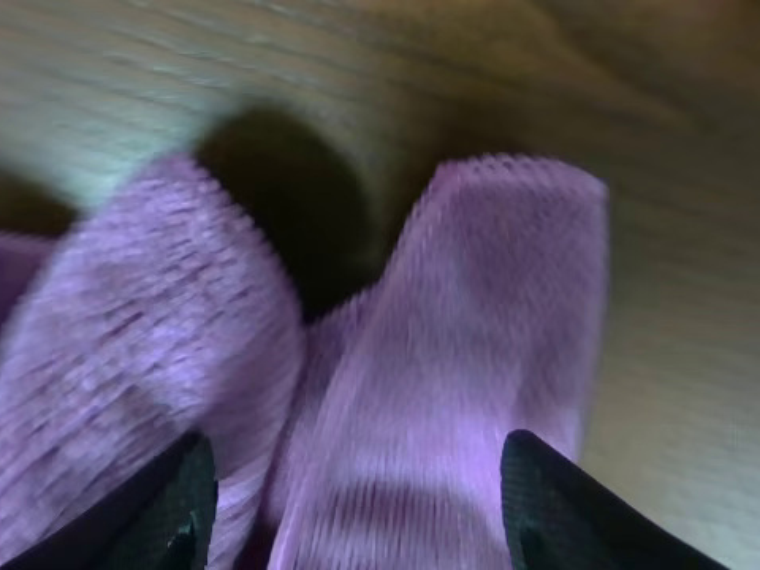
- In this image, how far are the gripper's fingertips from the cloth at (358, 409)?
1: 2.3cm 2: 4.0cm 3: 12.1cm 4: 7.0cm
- 1: 2.3cm
